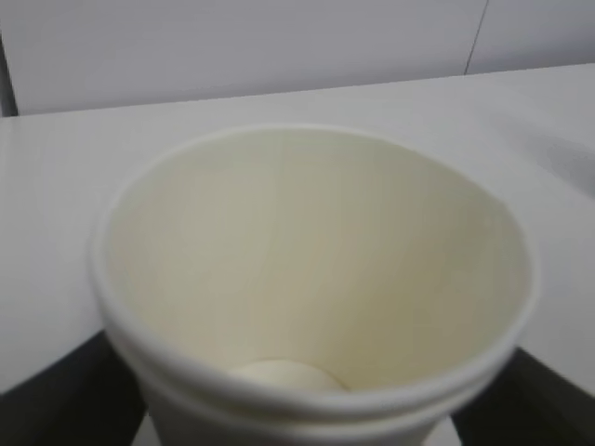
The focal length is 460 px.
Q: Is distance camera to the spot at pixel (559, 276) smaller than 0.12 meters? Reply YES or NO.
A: NO
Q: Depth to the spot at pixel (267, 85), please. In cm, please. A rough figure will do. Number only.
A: 35
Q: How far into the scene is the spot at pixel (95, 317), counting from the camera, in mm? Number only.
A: 157
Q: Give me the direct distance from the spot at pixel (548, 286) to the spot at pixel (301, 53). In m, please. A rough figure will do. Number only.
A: 0.24
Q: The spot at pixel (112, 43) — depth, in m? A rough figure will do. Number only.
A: 0.28
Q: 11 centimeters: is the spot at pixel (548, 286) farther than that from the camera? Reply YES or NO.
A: YES
